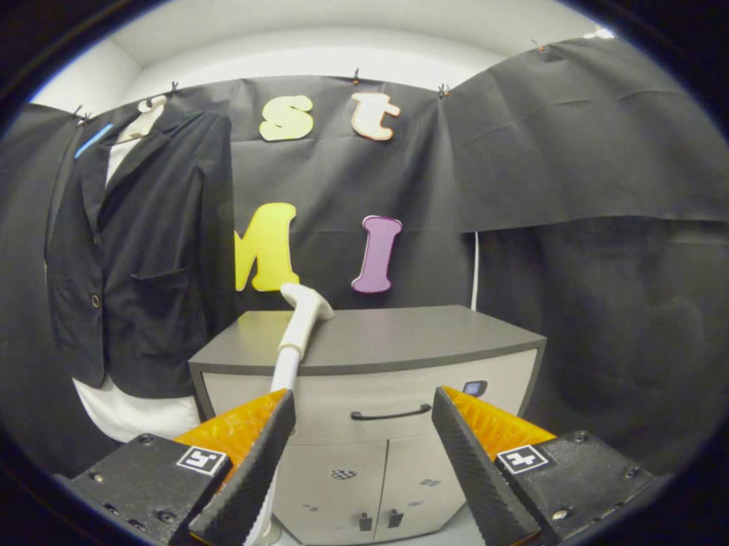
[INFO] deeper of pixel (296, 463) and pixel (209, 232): pixel (209, 232)
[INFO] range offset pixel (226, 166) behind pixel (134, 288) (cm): 11
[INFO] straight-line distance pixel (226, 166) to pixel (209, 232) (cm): 16
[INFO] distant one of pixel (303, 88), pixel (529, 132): pixel (303, 88)
